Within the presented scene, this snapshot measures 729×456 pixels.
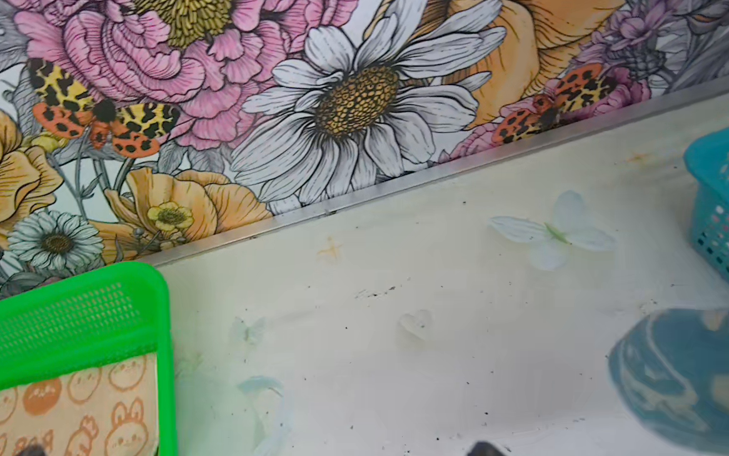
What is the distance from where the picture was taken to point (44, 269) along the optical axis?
1.774 ft

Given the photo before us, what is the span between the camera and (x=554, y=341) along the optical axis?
0.476 metres

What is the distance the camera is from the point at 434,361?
0.466m

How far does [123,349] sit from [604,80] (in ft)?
2.269

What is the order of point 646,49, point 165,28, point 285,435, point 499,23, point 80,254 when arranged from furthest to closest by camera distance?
point 646,49 > point 80,254 > point 499,23 > point 285,435 > point 165,28

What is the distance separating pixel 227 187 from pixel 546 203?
0.393 m

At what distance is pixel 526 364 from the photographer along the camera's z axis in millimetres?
463

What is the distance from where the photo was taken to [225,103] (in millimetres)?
454

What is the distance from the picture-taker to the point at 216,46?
40.7 cm

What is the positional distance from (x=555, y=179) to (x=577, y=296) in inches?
5.95

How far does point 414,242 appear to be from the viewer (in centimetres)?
55.2

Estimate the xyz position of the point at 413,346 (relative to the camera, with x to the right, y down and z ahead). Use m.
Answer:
(0.046, 0.118, 0.476)

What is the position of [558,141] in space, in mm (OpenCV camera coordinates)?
(241, -107, 638)

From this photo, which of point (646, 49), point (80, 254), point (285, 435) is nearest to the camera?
point (285, 435)

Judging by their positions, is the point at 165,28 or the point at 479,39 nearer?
the point at 165,28

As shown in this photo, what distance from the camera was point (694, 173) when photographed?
1.474 ft

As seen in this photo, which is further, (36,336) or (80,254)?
(80,254)

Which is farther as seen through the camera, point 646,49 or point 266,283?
point 646,49

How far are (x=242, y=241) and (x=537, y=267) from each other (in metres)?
0.363

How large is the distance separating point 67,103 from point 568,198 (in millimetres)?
579

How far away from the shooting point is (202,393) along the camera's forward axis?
451mm

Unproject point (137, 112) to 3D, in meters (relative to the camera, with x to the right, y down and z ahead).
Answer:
(-0.251, -0.121, 0.423)

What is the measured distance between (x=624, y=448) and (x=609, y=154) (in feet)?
1.073
